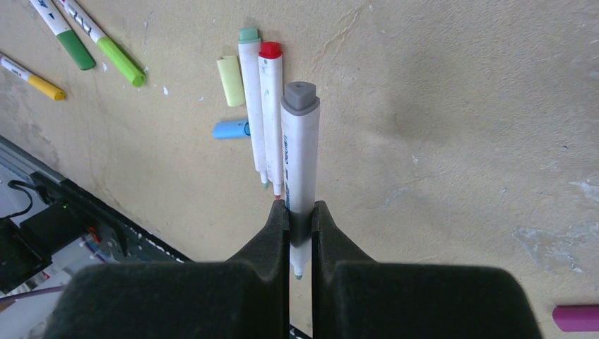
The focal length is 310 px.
depth at the spot at pixel (x=281, y=150): 199 millimetres
white pen (x, y): (x=299, y=148)
